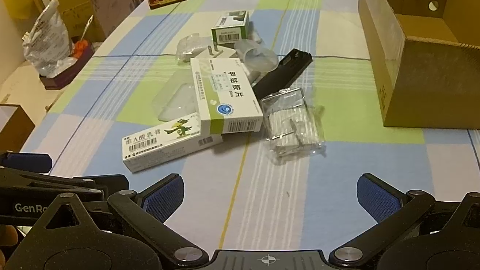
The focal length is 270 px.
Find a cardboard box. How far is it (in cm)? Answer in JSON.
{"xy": [229, 106], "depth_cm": 30.4}
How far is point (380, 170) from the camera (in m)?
0.282
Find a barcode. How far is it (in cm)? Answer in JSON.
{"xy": [145, 143], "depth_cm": 30.0}
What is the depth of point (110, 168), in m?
0.308
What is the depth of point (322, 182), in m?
0.279
